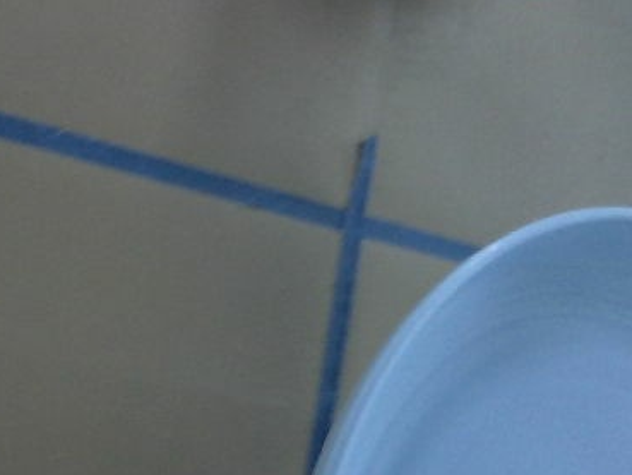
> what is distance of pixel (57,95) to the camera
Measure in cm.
Around 30.4 cm
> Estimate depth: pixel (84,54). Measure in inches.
Around 12.3 in
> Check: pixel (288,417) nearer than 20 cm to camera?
No
